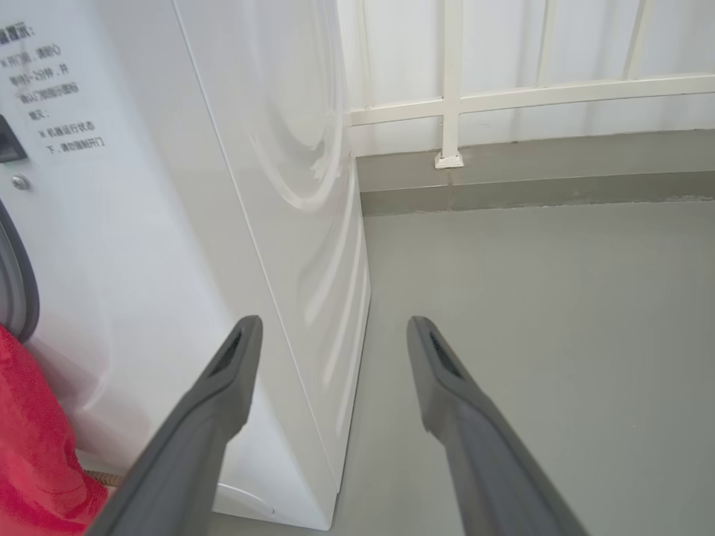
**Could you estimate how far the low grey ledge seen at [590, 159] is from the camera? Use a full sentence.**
The range from the camera to the low grey ledge seen at [590, 159] is 105.2 centimeters.

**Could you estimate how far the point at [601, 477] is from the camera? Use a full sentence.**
The range from the camera to the point at [601, 477] is 45.4 centimeters.

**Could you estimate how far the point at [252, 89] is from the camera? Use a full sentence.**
The range from the camera to the point at [252, 89] is 24.1 centimeters.

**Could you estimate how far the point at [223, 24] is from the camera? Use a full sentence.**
The range from the camera to the point at [223, 24] is 20.5 centimeters.

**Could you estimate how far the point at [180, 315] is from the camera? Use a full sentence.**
The range from the camera to the point at [180, 315] is 20.5 centimeters.

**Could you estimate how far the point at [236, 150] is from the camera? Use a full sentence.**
The range from the camera to the point at [236, 150] is 21.7 centimeters.

